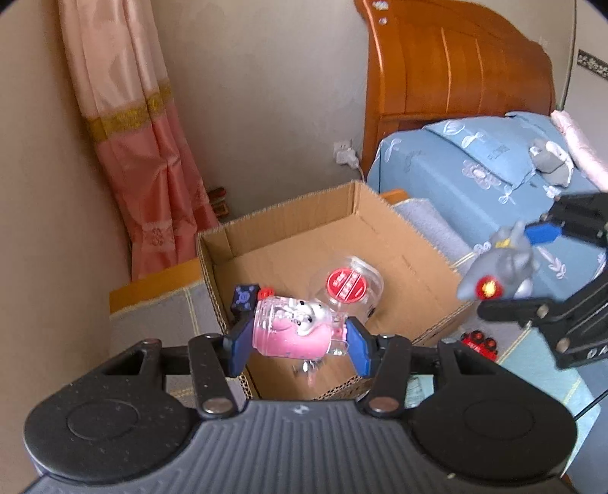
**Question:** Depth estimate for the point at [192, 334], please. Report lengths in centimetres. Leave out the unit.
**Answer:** 32.7

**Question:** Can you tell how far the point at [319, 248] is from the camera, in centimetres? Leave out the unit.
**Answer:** 40.7

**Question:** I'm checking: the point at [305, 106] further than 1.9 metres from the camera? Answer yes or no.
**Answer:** no

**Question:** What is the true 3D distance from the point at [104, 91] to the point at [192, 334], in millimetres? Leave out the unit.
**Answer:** 515

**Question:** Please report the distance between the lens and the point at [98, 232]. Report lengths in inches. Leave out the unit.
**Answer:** 19.9

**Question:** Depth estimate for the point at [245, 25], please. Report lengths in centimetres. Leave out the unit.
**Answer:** 68.0

